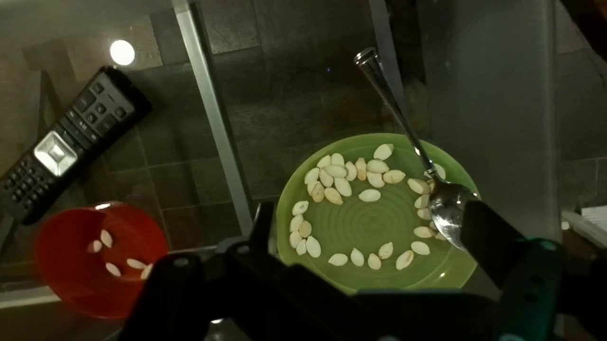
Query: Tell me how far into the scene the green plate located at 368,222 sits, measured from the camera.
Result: 32.5 cm
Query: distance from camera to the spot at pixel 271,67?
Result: 31.4 cm
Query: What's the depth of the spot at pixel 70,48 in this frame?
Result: 32.9 cm
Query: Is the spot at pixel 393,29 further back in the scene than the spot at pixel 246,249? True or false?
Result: True
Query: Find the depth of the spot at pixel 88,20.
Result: 31.9 cm
